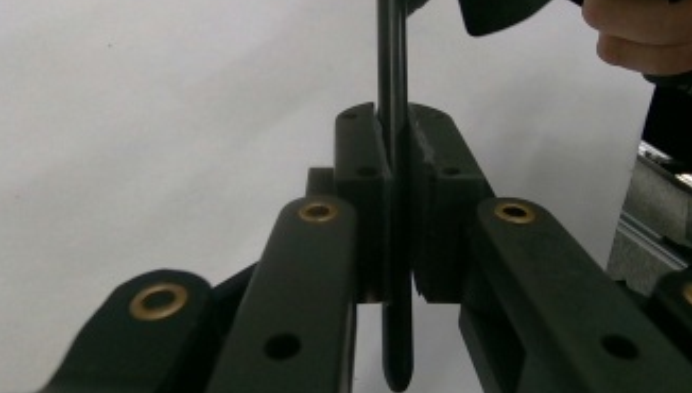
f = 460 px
In this image, the depth of the handle seen at <393, 92> is roughly 0.10m.
In this photo, of the point at <240, 35> and the point at <347, 168>, the one closer to the camera is the point at <347, 168>.
In the depth comparison of the point at <480, 111> and the point at <58, 18>, the closer one is the point at <58, 18>.
The straight-line distance between the point at <240, 35> and the handle seen at <393, 92> is 0.20m.
The camera depth at the point at <606, 81> is 0.37m.
Looking through the camera, the point at <436, 383> is about 0.18m away.
